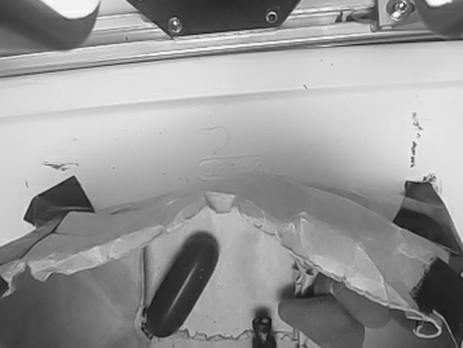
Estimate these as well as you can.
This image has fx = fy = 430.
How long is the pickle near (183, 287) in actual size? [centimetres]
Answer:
7.5
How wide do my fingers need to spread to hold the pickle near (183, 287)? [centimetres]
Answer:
2.7
